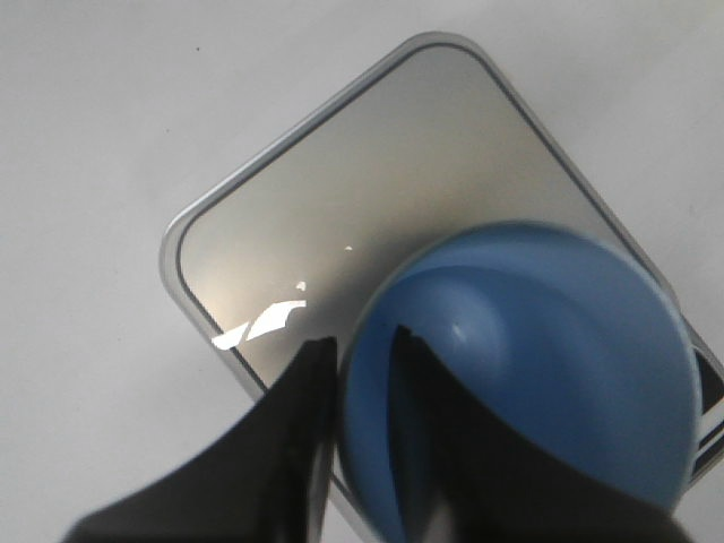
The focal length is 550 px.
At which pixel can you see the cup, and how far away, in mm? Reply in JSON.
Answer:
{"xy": [542, 362], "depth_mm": 175}

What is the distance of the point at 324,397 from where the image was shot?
0.325ft

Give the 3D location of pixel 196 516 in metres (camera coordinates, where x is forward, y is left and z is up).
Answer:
(0.059, 0.018, -0.029)

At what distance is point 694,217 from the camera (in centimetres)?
23.9

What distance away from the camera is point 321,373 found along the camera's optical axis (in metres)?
0.10

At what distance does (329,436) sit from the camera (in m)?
0.11

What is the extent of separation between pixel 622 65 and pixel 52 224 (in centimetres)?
24.9

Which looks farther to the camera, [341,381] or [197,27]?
[197,27]

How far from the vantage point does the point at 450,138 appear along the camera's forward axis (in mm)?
201

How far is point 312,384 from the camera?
0.10 m

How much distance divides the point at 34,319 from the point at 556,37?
24.7 cm

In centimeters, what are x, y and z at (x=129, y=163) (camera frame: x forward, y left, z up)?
(23.0, 9.6, 3.4)

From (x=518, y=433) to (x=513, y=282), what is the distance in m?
0.10

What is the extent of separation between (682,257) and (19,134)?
280 mm

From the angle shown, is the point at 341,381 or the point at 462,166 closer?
the point at 341,381

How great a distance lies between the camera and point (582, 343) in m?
0.17

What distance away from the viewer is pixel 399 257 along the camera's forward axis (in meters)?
0.20

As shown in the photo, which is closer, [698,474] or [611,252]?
[611,252]
